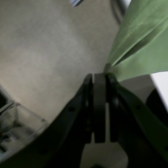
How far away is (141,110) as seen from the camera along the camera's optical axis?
3.06 inches

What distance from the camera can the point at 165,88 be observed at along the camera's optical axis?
0.26m

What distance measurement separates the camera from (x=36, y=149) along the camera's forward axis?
0.200 ft

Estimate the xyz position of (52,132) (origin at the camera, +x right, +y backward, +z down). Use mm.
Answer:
(-13, -70, 20)

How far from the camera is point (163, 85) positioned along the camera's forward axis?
0.848 ft

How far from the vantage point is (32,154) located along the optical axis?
2.32 inches

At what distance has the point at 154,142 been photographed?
0.190 feet

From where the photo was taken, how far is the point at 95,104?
0.09 meters

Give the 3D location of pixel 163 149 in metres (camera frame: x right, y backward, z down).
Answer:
(0.028, -0.054, 0.023)

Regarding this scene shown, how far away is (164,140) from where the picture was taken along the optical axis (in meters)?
0.06

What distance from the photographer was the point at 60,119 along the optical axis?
78mm
